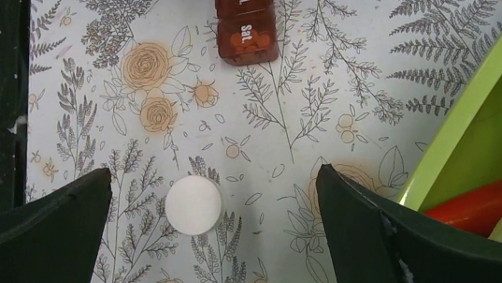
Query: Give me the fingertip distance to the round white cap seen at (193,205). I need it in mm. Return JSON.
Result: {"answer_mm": 95}
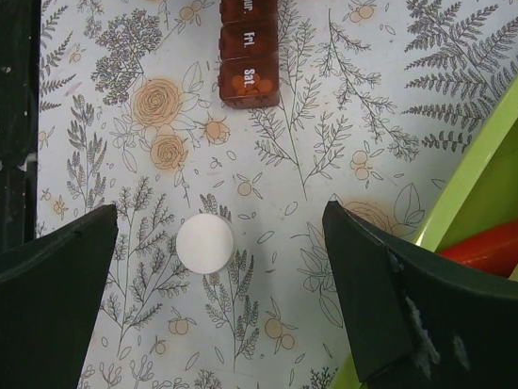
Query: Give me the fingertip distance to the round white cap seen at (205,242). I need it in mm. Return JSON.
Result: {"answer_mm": 93}
